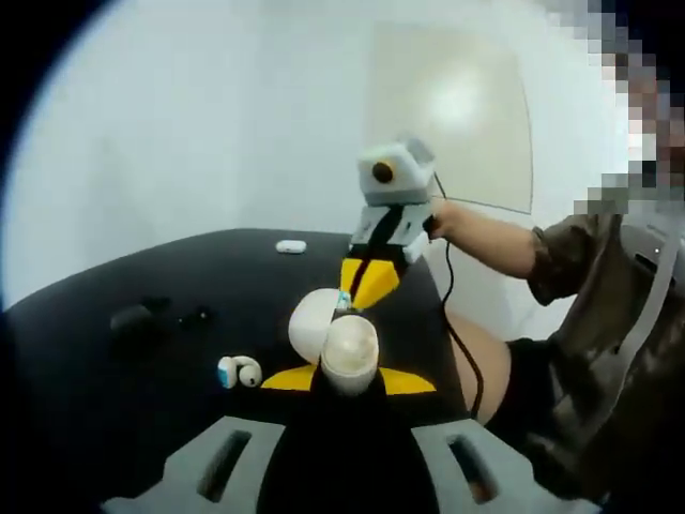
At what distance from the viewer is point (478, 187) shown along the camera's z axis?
0.615 metres

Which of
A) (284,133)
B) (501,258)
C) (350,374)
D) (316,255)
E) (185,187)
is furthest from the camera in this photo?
(284,133)

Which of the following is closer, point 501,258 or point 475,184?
point 501,258

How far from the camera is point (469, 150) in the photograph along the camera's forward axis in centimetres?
58.5

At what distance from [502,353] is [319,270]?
30.2 cm

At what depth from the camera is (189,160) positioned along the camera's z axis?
1.719 ft

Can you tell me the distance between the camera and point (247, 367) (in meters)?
0.110

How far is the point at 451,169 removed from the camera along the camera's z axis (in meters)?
0.618

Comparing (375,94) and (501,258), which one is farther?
(375,94)

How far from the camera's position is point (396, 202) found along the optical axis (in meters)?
0.231

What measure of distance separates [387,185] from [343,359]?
0.586 feet

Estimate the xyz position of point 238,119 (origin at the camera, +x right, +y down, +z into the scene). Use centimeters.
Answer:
(-42.2, -54.7, 65.6)

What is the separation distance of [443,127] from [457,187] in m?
0.202

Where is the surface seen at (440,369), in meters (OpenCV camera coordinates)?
(0.060, 0.070, 0.129)

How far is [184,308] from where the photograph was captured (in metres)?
0.182

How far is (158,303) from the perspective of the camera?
0.593 ft

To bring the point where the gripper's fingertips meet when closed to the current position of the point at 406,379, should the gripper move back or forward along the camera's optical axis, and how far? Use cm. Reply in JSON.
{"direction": "back", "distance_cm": 3.6}

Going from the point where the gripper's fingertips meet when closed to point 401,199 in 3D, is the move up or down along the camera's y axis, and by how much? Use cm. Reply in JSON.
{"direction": "up", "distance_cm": 11.7}

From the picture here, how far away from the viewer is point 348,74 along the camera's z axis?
0.570m

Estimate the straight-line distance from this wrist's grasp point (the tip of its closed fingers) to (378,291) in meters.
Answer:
0.068

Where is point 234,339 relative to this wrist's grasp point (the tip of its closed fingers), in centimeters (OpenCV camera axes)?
(-8.5, 0.8, 2.6)

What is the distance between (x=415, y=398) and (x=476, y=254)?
26.7 cm

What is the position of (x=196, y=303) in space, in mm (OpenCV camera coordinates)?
(-161, 42, 197)

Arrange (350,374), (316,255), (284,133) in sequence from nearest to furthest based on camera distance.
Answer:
(350,374) < (316,255) < (284,133)

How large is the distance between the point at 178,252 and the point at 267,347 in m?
0.427

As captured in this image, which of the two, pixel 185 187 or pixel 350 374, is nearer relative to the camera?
pixel 350 374

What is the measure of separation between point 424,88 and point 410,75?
6.7 cm
